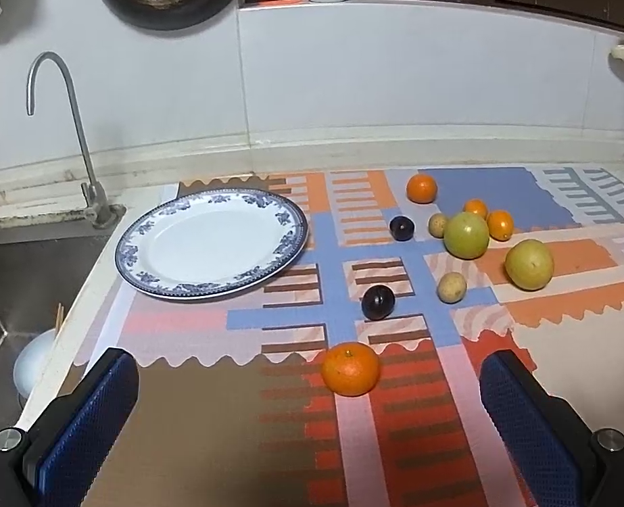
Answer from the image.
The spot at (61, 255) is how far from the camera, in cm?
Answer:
Approximately 53.4 cm.
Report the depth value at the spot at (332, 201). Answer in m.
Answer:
Roughly 0.532 m.
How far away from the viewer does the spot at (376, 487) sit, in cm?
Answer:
Maybe 22.9 cm.
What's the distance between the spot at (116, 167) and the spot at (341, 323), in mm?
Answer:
About 450 mm apart.
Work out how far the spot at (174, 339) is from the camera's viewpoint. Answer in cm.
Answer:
I'd estimate 34.2 cm.
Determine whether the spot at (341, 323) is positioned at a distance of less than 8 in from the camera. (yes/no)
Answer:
No
